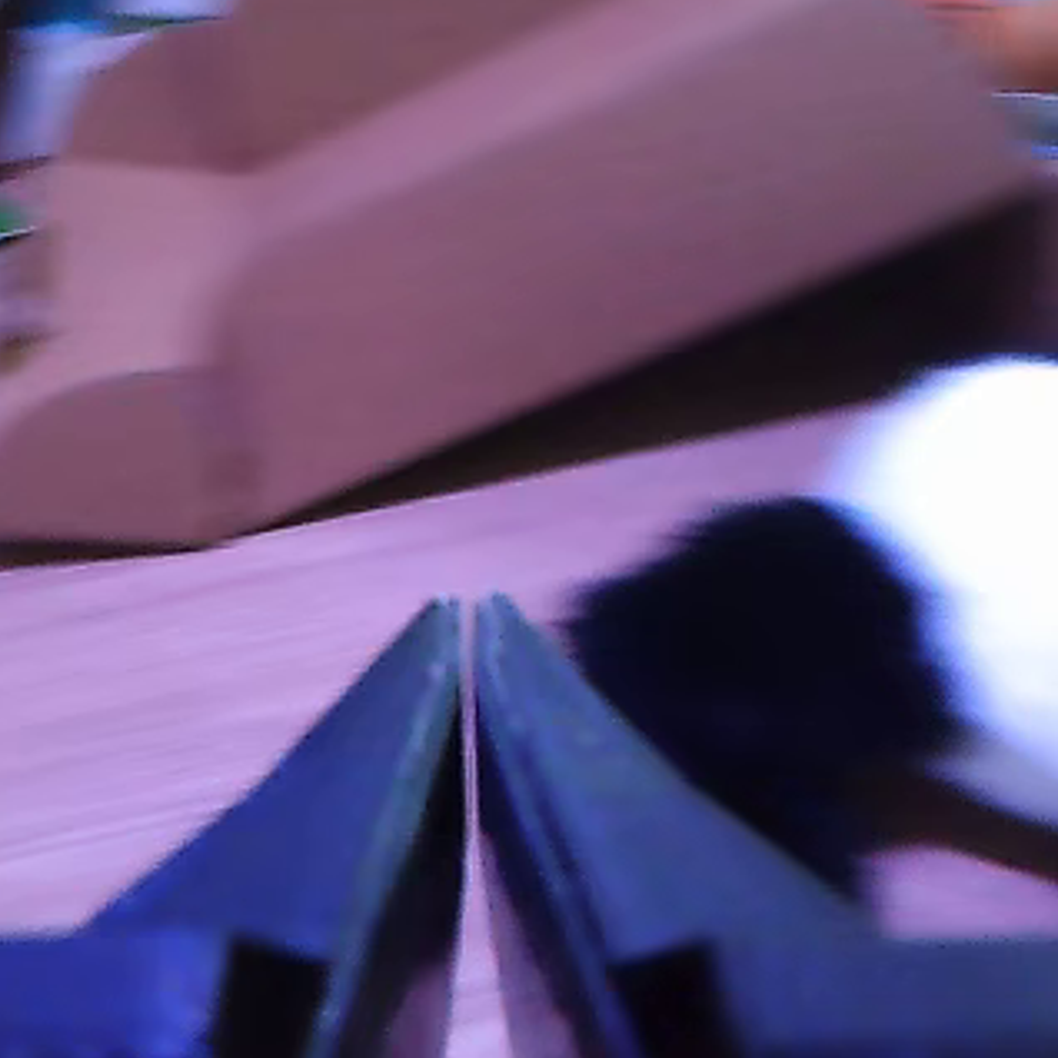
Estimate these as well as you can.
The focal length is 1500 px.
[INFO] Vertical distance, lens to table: 22.3 cm.
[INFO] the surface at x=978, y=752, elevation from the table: 3.7 cm.
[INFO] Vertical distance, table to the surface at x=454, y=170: 8.3 cm.
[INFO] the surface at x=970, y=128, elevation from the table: 7.6 cm.
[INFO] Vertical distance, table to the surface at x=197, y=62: 4.0 cm.
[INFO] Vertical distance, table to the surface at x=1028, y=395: 7.4 cm.
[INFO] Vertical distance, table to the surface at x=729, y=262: 5.5 cm.
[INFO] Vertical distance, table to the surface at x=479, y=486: 0.0 cm.
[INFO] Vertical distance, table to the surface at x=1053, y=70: 2.7 cm.
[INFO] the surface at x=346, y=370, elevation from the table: 4.0 cm.
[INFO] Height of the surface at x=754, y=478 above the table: 0.0 cm.
